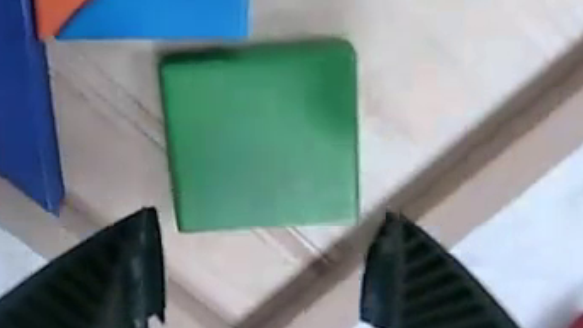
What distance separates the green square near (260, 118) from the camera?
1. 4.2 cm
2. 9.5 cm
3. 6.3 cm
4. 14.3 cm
4
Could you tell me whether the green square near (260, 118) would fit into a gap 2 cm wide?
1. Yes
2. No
2
